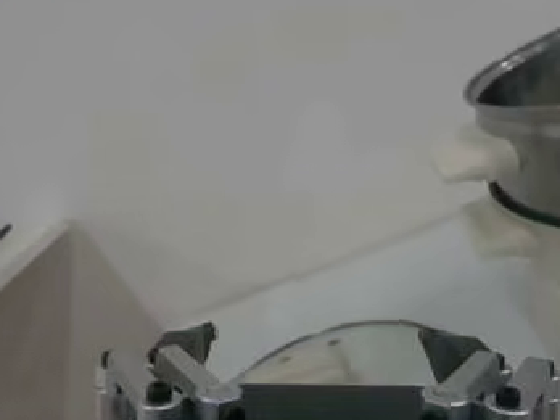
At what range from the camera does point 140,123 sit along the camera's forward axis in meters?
0.675

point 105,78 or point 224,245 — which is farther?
point 224,245

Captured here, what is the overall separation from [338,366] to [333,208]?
305 mm

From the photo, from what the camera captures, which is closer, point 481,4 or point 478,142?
point 478,142

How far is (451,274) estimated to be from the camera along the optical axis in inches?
22.84

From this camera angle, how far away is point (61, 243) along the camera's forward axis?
0.726 m

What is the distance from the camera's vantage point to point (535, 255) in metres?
0.345

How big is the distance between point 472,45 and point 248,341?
1.458ft

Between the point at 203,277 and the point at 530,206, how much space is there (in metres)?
0.497

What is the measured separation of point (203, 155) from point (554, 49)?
422 mm

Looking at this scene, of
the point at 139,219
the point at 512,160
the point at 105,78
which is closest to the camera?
the point at 512,160

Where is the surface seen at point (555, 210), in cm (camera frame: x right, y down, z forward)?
(16.5, 0.0, 31.0)

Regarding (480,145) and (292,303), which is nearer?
(480,145)

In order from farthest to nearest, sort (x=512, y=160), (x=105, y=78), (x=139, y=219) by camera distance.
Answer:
1. (x=139, y=219)
2. (x=105, y=78)
3. (x=512, y=160)

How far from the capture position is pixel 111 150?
2.254 ft

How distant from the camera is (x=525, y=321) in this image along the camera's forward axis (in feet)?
1.535

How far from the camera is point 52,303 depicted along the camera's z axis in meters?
0.753

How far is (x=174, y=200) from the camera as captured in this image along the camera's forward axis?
70.7cm

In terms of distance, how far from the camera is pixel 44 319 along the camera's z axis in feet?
2.493

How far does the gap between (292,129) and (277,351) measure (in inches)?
10.75

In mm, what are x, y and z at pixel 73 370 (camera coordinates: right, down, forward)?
(-304, 237, 790)

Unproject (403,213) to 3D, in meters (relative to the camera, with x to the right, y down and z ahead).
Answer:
(0.165, 0.004, 0.702)

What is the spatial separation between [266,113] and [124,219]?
239 mm
